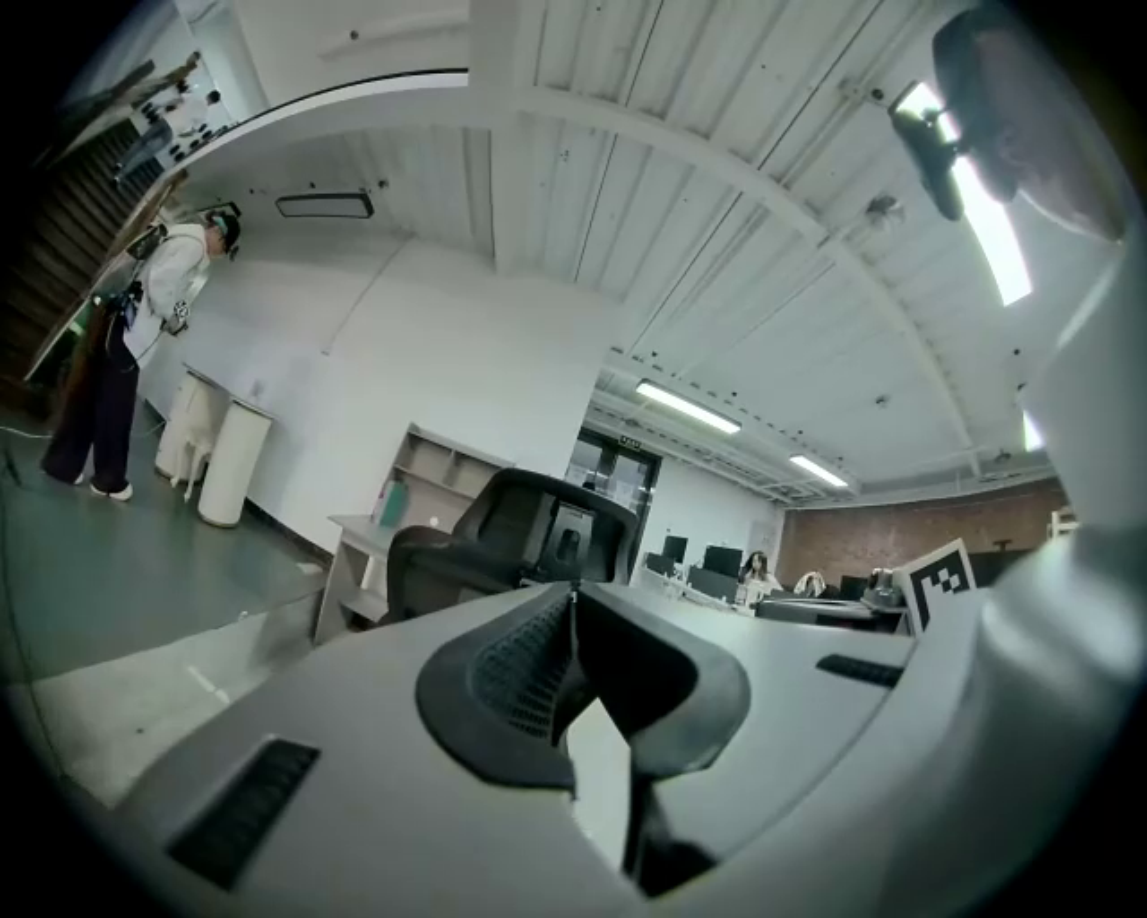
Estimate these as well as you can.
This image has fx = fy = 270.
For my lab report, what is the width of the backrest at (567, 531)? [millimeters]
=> 154 mm
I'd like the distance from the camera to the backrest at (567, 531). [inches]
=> 15.5 in
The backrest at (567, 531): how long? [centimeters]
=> 31.5 cm
